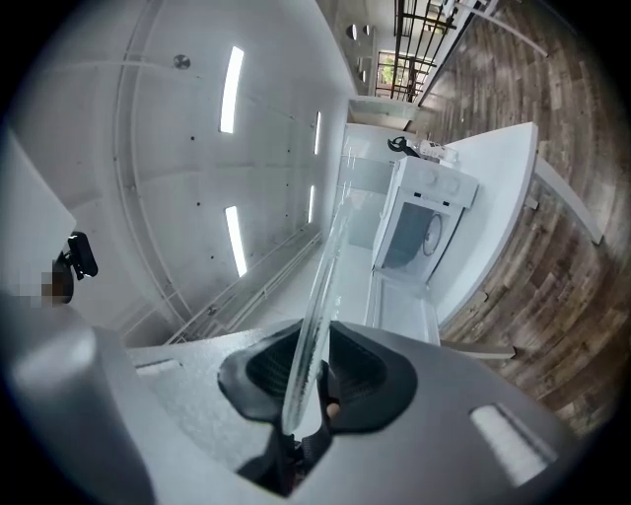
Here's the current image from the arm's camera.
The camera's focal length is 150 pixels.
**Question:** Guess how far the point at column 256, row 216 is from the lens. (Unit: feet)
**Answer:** Approximately 9 ft

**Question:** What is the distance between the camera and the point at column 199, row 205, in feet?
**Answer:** Approximately 5 ft

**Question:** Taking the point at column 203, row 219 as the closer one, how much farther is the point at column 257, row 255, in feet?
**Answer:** Approximately 4 ft

